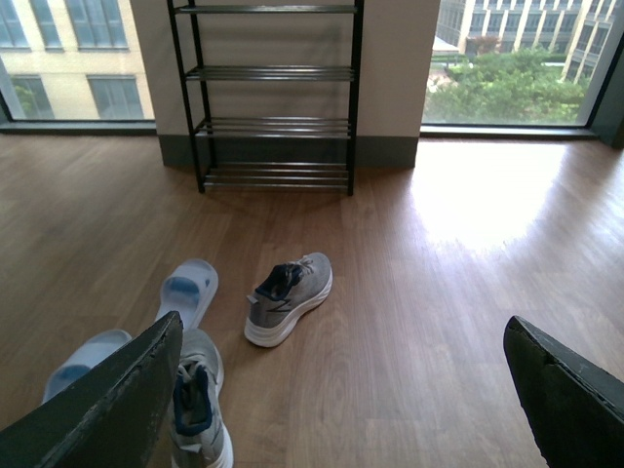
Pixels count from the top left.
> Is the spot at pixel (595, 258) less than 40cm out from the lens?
nope
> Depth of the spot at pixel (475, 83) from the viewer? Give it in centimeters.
170.2cm, roughly.
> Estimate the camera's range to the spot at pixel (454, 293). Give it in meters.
I'd say 0.843m.
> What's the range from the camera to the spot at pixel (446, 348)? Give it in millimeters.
Around 717mm.
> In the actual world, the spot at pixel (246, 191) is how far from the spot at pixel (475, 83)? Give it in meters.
My estimate is 1.167m.
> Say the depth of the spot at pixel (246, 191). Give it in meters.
Depth: 1.247m.
